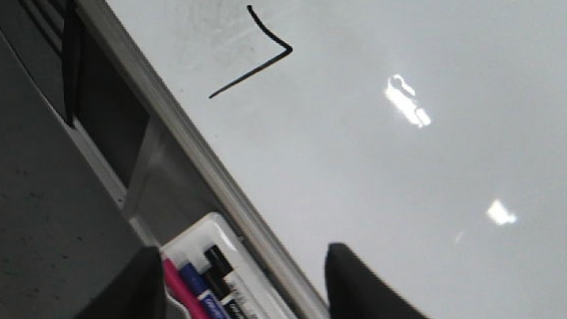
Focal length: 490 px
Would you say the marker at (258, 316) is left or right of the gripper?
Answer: Right
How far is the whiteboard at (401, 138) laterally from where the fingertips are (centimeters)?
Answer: Right 9.5 cm
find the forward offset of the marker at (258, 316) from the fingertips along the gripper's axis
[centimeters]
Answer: Around 28.7 cm
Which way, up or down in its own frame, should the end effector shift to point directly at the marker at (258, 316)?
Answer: Down
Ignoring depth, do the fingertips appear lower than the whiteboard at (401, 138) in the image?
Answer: Yes
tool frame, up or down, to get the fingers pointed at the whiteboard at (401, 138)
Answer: Down
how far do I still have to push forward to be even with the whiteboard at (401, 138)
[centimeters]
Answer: Around 18.6 cm
